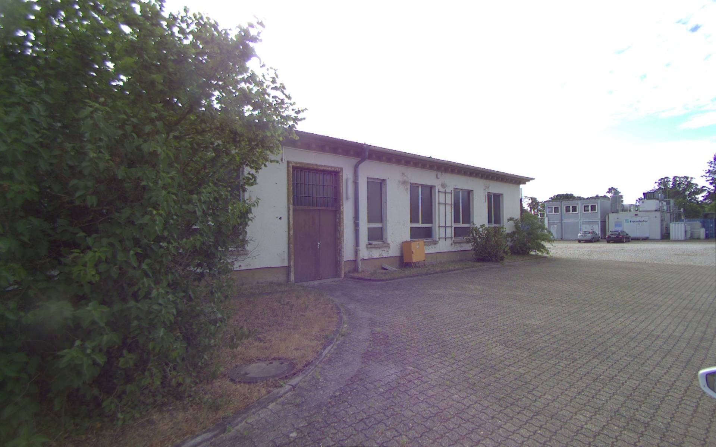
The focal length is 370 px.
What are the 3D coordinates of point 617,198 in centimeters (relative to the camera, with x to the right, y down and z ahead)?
(3537, -369, 5063)

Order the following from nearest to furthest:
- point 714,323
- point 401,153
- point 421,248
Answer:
1. point 714,323
2. point 401,153
3. point 421,248

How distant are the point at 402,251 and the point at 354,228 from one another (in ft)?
7.89

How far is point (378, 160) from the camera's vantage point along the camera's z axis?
13.0m

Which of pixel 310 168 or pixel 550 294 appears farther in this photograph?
pixel 310 168

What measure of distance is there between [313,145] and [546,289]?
7.45 meters

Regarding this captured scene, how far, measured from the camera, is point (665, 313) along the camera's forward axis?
6.85m

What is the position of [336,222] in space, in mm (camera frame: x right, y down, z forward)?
(-770, -118, 11674)

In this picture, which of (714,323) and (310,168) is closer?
(714,323)

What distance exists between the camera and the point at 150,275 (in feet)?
10.3

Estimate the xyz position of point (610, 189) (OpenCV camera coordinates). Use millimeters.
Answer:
(34740, -4859, 51074)

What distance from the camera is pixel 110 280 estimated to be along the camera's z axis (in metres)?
3.27

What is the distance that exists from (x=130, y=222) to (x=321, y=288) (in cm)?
689

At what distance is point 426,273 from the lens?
1227 cm

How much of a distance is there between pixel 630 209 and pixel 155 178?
59.5 meters

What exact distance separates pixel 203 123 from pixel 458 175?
13.9m

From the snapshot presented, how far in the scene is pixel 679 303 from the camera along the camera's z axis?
7.55m

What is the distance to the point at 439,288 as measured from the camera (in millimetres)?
9392

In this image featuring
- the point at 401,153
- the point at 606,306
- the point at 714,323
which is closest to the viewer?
the point at 714,323

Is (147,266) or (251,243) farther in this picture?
(251,243)

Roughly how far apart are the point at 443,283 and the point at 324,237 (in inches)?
153

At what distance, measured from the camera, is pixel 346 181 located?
11902mm

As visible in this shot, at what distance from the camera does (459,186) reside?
16.6 meters
